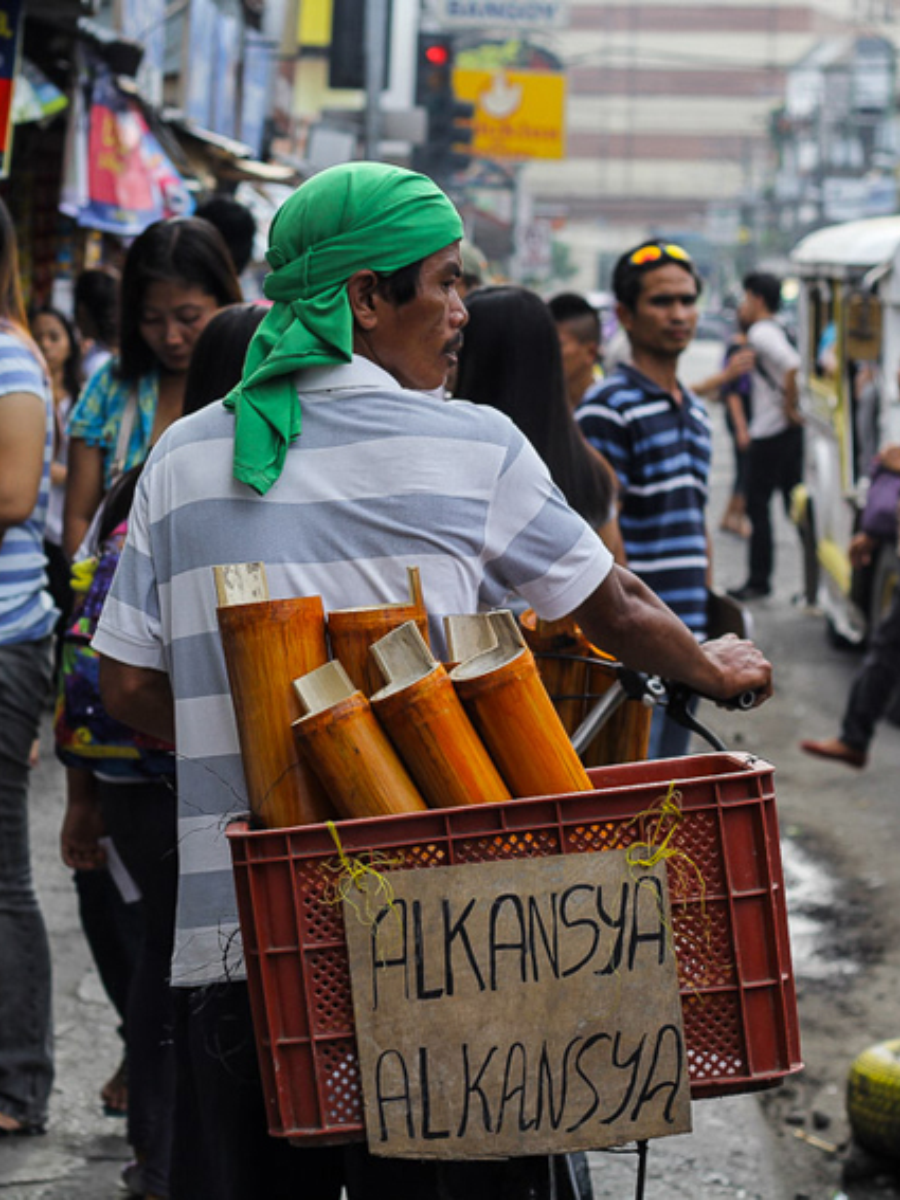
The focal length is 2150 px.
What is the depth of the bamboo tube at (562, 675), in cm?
332.6
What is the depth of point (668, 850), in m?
2.416
